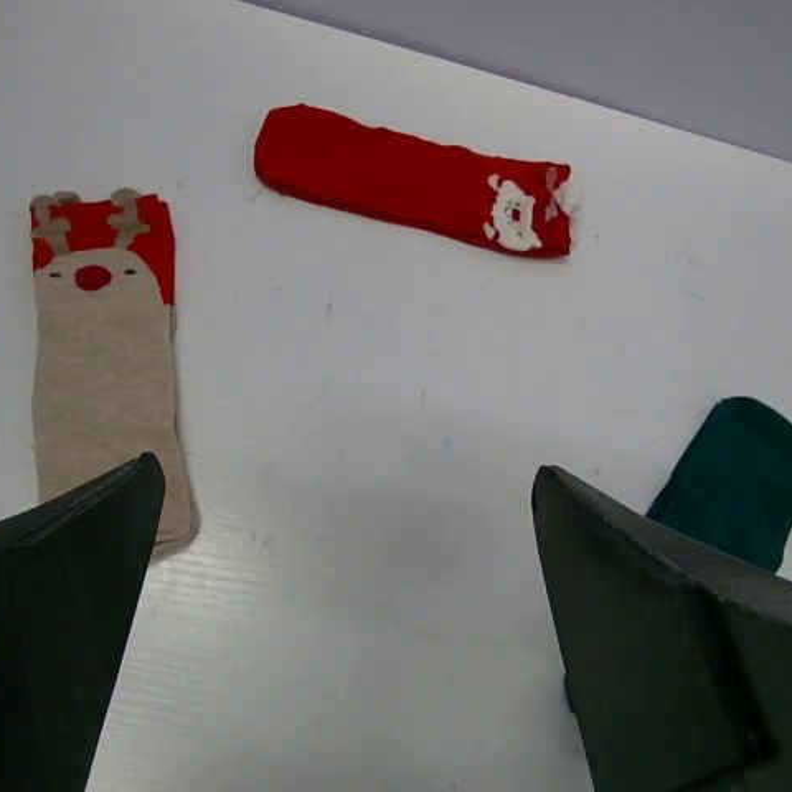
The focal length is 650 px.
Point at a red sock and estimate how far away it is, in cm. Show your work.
Pixel: (500, 205)
Endpoints: (255, 145), (572, 217)
Size in pixels = sqrt((572 - 255)^2 + (217 - 145)^2) = 325 px
Physical size ≈ 23.8 cm
Distance from the camera = focal length * physical size / size in pixels = 650 * 23.8 / 325 = 47.6 cm
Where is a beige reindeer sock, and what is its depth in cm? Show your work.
Pixel: (104, 380)
Endpoints: (35, 381), (174, 369)
Size in pixels = sqrt((174 - 35)^2 + (381 - 369)^2) = 140 px
Physical size ≈ 7.7 cm
Distance from the camera = focal length * physical size / size in pixels = 650 * 7.7 / 140 = 35.8 cm
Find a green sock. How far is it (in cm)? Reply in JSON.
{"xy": [735, 490], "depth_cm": 43.4}
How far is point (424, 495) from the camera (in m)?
0.398
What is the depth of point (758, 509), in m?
0.433
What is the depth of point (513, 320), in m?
0.459
